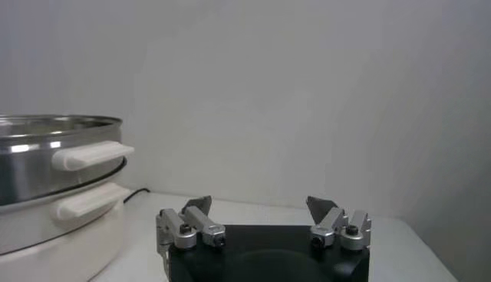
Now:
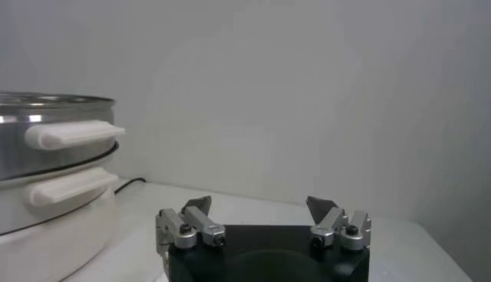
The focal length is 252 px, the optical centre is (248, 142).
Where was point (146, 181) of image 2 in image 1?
[150, 191]
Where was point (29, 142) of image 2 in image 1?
[56, 166]
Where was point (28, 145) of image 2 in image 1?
[54, 168]
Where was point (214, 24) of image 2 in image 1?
[210, 43]
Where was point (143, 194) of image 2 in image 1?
[148, 204]
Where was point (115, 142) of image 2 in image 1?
[123, 159]
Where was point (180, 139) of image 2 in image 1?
[182, 150]
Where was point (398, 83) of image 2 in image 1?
[382, 93]
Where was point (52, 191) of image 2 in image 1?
[75, 206]
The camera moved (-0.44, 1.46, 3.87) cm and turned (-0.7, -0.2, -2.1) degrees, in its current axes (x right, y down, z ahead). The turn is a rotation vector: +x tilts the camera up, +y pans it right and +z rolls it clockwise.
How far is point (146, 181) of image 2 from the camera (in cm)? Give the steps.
Match in image 1: (150, 191)
Lens distortion: small
Without the rotation = (150, 191) rotated by (0.7, 0.2, 2.1) degrees = (150, 184)
Shift in x = 150 - 146 = 4 px, too small to triangulate
Estimated depth ≈ 65.4 cm
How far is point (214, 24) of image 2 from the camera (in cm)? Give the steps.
Match in image 1: (210, 43)
Lens distortion: small
Without the rotation = (210, 43) rotated by (0.7, 0.2, 2.1) degrees = (214, 38)
Shift in y = 38 - 24 = 14 px
Pixels from centre = 38 - 142 = -104 px
Depth = (focal length * move down - pixels from centre * move ahead) / shift = (252 * 1.46 - (-104) * 3.87) / 14 = (367.92 - (-402.48)) / 14 = 770.4 / 14 = 55.0 cm
